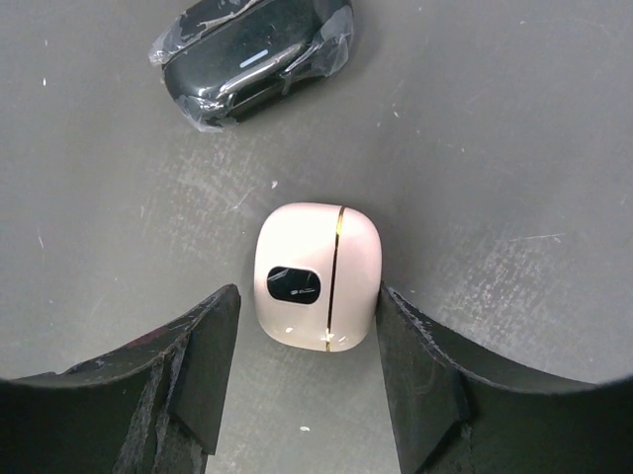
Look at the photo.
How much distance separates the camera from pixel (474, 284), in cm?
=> 14.5 cm.
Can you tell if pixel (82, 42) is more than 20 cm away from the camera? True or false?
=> False.
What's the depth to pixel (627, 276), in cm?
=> 13.6 cm.
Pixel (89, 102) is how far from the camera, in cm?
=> 15.5 cm.
